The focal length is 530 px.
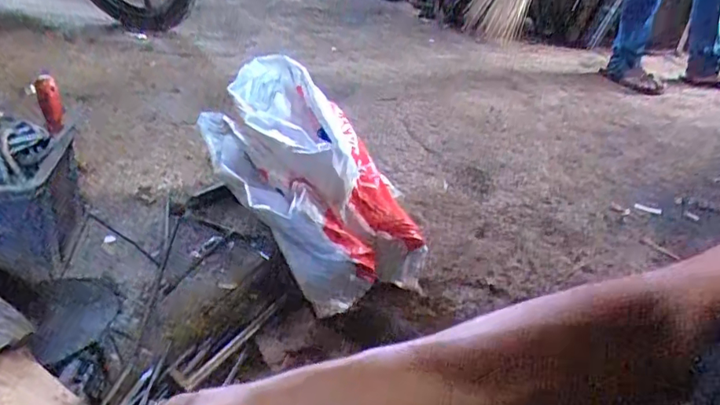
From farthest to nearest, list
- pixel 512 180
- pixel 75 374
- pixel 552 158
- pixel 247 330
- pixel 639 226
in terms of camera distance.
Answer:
pixel 552 158
pixel 512 180
pixel 639 226
pixel 247 330
pixel 75 374

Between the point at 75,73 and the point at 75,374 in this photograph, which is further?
the point at 75,73

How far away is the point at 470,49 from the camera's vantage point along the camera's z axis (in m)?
2.155

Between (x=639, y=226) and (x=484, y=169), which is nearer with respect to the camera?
(x=639, y=226)

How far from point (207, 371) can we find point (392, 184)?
61.6cm

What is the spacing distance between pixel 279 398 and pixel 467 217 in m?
0.748

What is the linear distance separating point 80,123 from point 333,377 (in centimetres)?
117.0

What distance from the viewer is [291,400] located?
1.116 feet

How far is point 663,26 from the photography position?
192.3 centimetres

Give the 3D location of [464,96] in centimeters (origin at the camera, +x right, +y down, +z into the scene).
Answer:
(31.3, -31.6, 157.3)

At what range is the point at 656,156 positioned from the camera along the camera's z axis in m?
1.365

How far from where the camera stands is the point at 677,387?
324 millimetres

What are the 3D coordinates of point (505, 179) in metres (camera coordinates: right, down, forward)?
(0.320, -0.051, 1.155)

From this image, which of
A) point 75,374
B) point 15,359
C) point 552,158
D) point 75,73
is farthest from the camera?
point 75,73

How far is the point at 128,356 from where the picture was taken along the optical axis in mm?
656

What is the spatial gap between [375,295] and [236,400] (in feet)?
1.539

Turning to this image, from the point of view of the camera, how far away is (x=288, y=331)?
0.712 meters

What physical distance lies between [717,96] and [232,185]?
5.733 ft

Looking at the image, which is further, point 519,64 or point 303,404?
point 519,64

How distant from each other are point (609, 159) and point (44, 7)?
211.6 cm

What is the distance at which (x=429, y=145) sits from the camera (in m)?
1.324

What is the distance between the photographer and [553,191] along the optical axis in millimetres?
1160

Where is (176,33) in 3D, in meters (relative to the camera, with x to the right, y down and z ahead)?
(-0.682, -0.629, 1.958)
